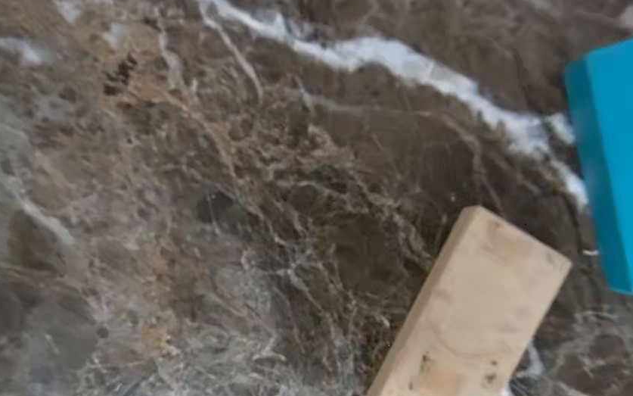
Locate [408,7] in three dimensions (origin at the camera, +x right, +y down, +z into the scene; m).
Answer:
(0.025, -0.046, 0.145)

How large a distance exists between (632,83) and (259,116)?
96 mm

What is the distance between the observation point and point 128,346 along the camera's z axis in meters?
0.14

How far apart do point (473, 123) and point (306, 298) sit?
0.07 meters

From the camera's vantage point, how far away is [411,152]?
143 millimetres

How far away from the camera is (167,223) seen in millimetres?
145

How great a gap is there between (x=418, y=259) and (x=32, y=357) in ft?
0.37

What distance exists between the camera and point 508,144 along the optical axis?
0.14 m

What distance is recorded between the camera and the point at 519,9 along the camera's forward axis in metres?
0.14

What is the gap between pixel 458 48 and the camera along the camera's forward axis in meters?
0.14

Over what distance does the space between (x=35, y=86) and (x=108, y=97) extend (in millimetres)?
19

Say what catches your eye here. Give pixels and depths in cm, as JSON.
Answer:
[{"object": "bare wooden brick", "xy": [470, 333], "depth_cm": 12.6}]

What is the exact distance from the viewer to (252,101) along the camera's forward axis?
0.477 feet

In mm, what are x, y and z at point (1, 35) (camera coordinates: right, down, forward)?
(-82, -38, 148)

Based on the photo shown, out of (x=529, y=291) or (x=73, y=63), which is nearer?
(x=529, y=291)

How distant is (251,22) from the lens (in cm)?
14.6
